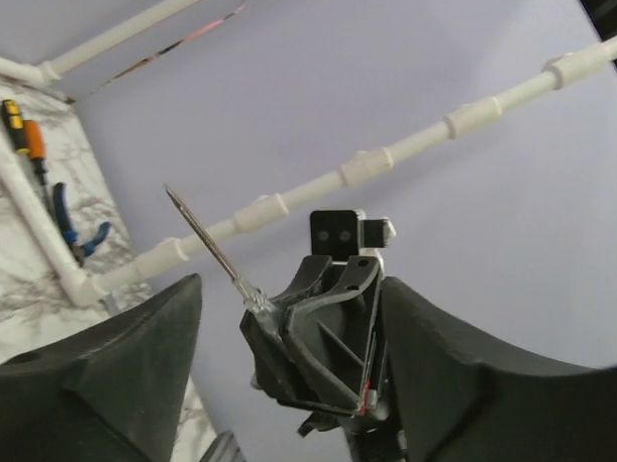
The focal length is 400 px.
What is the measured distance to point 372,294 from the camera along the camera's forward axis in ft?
0.81

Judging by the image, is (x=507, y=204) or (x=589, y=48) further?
(x=507, y=204)

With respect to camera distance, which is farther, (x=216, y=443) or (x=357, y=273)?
(x=216, y=443)

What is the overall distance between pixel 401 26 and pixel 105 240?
68.1 cm

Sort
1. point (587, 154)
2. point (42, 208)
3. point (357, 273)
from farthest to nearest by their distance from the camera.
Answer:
point (587, 154) > point (42, 208) > point (357, 273)

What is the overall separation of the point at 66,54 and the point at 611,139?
98.3cm

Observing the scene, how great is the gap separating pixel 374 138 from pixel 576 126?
37.2 cm

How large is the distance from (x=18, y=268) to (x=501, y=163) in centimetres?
78.2

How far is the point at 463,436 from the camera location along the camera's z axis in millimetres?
69

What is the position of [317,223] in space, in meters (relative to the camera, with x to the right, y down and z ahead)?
(0.007, -0.006, 0.315)

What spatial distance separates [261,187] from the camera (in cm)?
78.2

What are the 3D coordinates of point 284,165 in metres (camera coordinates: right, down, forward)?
(-0.048, -0.128, 0.779)

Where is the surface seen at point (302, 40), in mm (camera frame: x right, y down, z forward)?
(-12, -376, 783)

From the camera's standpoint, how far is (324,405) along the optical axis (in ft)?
0.68

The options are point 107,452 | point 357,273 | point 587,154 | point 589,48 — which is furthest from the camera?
point 587,154

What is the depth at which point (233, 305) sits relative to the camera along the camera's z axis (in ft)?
2.55

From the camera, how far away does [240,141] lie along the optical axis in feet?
2.59

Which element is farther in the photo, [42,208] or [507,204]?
[507,204]

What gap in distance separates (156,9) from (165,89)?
0.566 feet

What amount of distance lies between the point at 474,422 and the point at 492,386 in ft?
0.03

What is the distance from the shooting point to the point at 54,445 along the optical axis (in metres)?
0.06

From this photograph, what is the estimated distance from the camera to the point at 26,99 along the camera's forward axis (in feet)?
2.16

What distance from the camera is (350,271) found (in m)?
0.25
